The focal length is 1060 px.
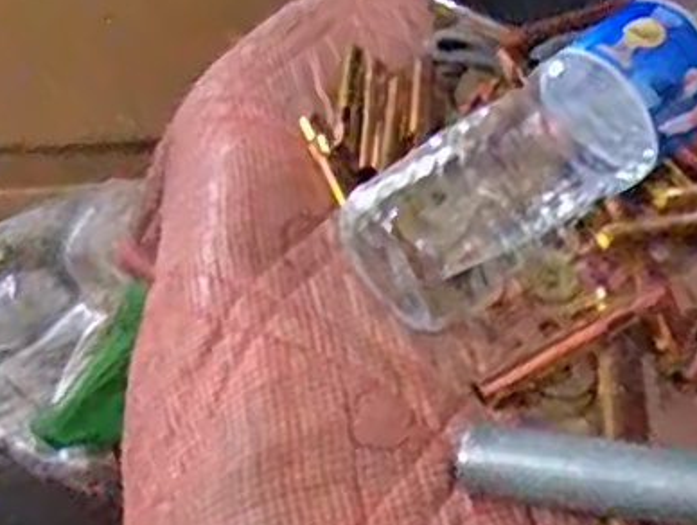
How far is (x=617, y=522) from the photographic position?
35.2cm

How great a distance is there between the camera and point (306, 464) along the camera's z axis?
0.37 m

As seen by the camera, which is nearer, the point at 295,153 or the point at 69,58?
the point at 295,153

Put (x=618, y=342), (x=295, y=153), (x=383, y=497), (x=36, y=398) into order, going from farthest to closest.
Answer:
(x=36, y=398) → (x=295, y=153) → (x=618, y=342) → (x=383, y=497)

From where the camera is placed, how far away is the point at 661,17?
1.405 ft

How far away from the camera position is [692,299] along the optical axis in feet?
1.43

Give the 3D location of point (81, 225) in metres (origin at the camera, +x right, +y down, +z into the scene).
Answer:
(-0.231, -0.032, 0.916)

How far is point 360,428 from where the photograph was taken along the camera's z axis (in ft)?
1.24

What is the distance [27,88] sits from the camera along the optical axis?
88.4cm

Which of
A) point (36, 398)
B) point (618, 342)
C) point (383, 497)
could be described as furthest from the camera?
point (36, 398)

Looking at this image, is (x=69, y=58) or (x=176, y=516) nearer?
(x=176, y=516)

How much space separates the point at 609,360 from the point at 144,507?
0.18 metres

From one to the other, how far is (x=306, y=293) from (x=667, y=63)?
17.1 centimetres

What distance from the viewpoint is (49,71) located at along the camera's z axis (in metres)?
0.88

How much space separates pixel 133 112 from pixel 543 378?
600 mm

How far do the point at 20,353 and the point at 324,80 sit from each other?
1.412 feet

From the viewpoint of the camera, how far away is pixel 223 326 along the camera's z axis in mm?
421

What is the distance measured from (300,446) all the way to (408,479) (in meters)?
0.04

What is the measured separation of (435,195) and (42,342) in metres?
0.51

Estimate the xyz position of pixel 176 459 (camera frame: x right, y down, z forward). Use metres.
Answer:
(-0.065, 0.074, 0.405)

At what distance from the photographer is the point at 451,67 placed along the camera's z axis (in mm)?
530

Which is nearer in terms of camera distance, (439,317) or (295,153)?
(439,317)

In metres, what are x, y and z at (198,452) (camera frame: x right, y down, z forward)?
(-0.055, 0.070, 0.395)
